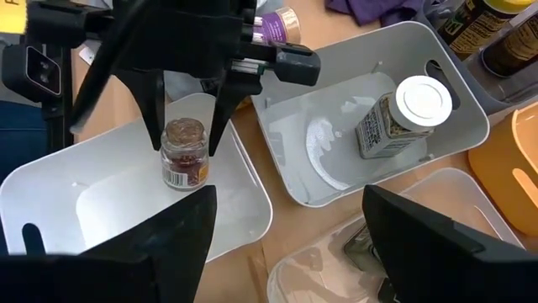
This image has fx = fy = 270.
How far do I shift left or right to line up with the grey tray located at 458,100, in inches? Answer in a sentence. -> With respect to the gripper tips, the lateral displacement of the grey tray located at 458,100 is 7.4 in right.
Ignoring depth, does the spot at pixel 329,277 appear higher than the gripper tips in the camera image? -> No.
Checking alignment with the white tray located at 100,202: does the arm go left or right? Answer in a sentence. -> The white tray located at 100,202 is positioned to the gripper's left.
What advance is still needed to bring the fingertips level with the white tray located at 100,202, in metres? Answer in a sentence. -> The gripper's remaining advance to be level with the white tray located at 100,202 is 0.161 m.
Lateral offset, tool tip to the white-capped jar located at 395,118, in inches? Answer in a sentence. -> Measured left/right from the fingertips, the white-capped jar located at 395,118 sits 3.8 in right.
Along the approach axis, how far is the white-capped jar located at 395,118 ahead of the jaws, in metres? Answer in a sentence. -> In the pointing direction, the distance still to close between the jaws and the white-capped jar located at 395,118 is 0.126 m.
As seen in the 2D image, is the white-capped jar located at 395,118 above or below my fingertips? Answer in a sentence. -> The white-capped jar located at 395,118 appears above the fingertips in the 2D image.
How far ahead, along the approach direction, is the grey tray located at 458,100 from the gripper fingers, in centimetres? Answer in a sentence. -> For the fingertips to be even with the grey tray located at 458,100, the arm must advance 18.4 cm.
